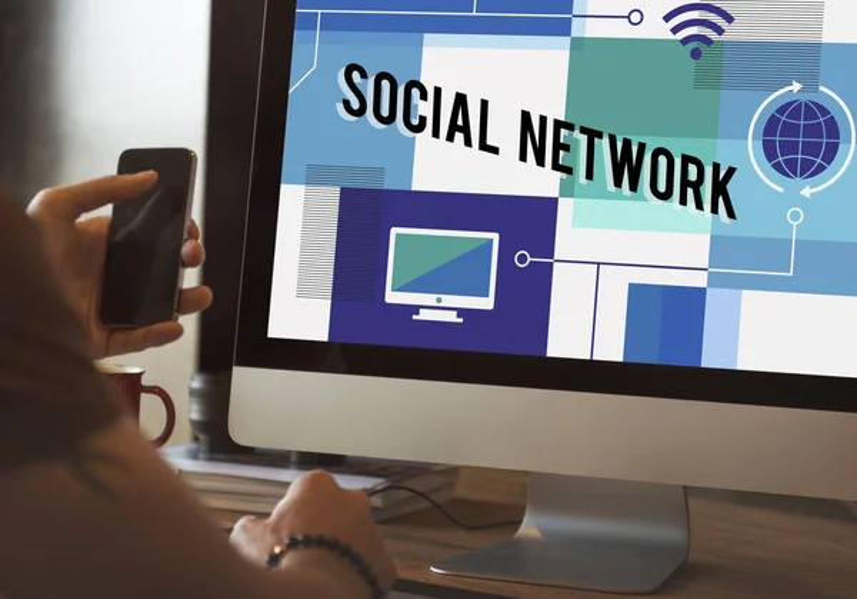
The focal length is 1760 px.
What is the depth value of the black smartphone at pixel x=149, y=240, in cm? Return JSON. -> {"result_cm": 128.0}
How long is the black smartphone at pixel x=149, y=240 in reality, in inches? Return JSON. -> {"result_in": 5.3}
